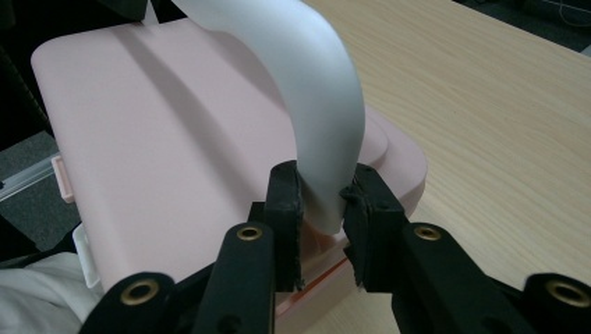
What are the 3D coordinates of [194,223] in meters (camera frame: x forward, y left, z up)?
(0.119, 0.040, -0.022)

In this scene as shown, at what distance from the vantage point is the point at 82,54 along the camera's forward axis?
208 mm

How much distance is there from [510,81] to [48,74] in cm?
47.5

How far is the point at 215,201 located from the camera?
0.129 m

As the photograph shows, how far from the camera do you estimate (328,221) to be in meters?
0.101

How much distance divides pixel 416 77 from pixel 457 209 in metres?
0.192

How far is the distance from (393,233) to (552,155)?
1.138ft

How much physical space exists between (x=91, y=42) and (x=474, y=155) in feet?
1.198

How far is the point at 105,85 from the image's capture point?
0.193 meters

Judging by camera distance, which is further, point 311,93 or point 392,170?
point 392,170

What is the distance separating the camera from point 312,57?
0.072m

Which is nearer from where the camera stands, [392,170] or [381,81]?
[392,170]

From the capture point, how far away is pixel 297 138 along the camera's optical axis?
0.086 m

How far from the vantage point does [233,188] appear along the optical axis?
0.440ft

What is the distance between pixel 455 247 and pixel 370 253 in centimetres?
2.0

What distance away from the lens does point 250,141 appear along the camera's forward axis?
16.1cm

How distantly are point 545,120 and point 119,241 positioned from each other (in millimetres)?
428

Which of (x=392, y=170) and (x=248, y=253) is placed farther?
(x=392, y=170)

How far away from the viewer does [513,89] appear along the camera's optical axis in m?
0.373

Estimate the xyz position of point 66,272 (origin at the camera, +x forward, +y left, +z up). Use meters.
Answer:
(0.344, 0.262, -0.121)

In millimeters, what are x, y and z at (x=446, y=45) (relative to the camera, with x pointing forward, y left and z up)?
(431, -217, 174)

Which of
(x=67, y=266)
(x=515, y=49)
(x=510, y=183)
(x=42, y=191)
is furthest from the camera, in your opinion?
(x=42, y=191)

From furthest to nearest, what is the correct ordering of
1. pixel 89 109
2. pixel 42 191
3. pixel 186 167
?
pixel 42 191 > pixel 89 109 > pixel 186 167
